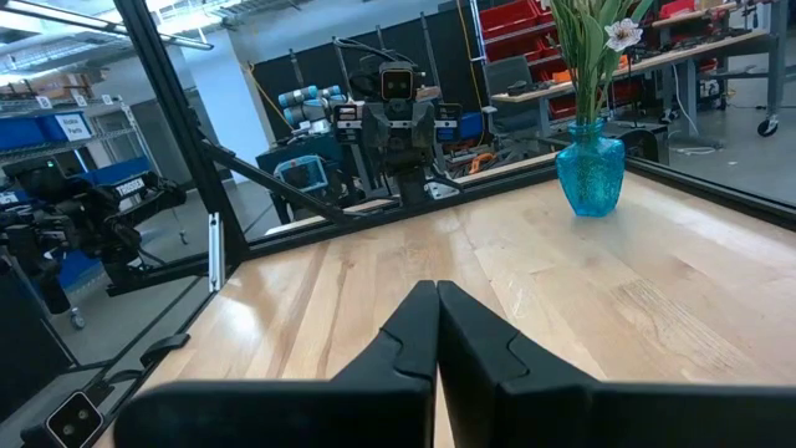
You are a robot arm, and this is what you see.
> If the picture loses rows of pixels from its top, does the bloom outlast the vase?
No.
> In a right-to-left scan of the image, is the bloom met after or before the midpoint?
Before.
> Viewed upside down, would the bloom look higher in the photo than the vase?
No.
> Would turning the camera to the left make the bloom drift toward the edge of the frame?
Yes.
